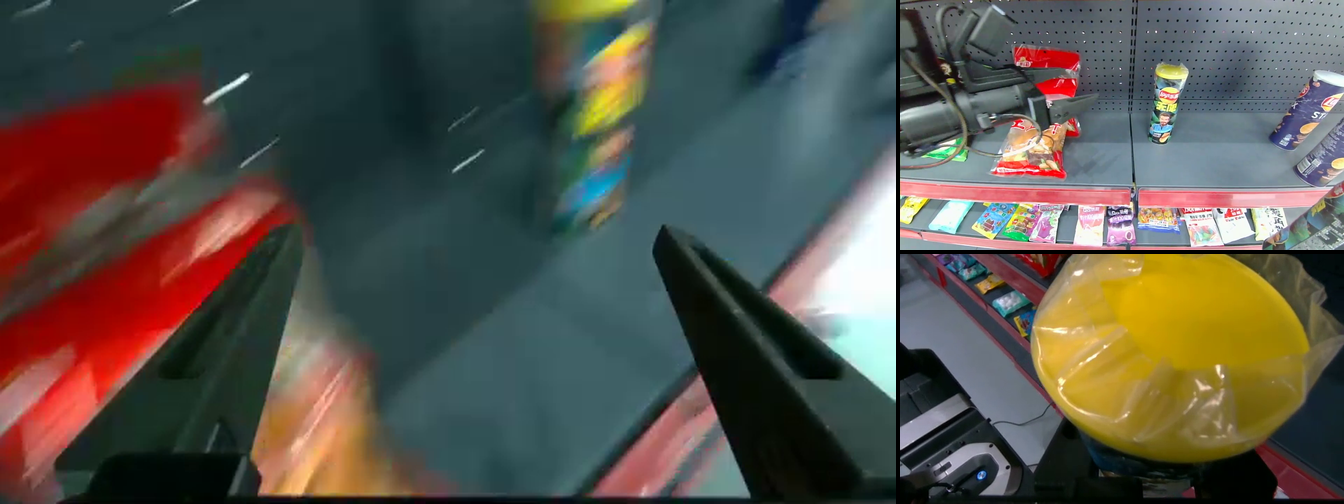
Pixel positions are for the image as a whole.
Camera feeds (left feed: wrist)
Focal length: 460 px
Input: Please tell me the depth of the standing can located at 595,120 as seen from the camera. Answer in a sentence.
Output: It's 336 mm away.
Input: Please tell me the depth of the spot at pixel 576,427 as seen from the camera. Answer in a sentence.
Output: It's 320 mm away.
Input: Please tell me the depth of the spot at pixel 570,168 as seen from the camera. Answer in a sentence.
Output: It's 365 mm away.
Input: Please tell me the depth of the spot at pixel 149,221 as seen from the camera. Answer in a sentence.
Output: It's 286 mm away.
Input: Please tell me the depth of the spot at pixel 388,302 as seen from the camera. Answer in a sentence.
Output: It's 422 mm away.
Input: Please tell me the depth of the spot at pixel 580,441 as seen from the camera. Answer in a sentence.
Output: It's 313 mm away.
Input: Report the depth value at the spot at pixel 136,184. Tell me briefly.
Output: Estimated at 290 mm.
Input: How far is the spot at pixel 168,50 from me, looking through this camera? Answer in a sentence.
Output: The spot at pixel 168,50 sits about 286 mm away.
